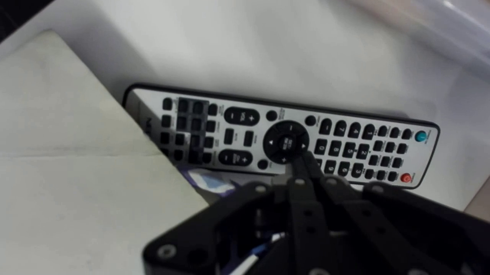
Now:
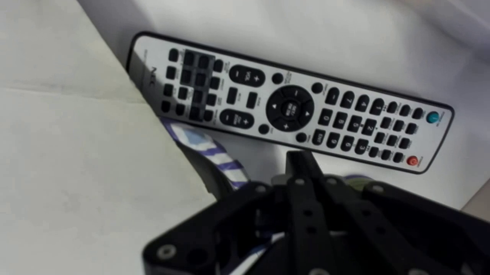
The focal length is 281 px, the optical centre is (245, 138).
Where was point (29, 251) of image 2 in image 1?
out of view
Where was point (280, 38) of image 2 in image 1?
[269, 74]
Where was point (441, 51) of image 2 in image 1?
[421, 71]
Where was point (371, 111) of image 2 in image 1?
[363, 137]
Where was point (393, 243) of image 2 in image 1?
on the gripper
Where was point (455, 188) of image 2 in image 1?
[446, 195]
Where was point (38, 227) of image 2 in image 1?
out of view
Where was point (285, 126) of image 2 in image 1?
[283, 159]
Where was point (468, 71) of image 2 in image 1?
[448, 87]
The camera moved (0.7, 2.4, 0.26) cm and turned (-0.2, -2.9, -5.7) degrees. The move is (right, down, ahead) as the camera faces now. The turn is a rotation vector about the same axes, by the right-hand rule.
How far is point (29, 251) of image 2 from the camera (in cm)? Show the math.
Same point in image 1: out of view, so can't triangulate
Estimated depth ≈ 17.5 cm
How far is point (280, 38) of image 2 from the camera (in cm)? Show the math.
Same point in image 1: (269, 74)
Lens distortion: small
Corrected for the turn = (269, 74) rotated by (0.2, 2.9, 5.7) degrees = (290, 76)
Shift in y = 76 - 38 = 38 px
Pixels from centre = 76 - 138 = -62 px
Depth = (focal length × move down - pixels from centre × move ahead) / shift = (281 × 2.4 - (-62) × 0.26) / 38 = (674.4 - (-16.12)) / 38 = 690.52 / 38 = 18.2 cm
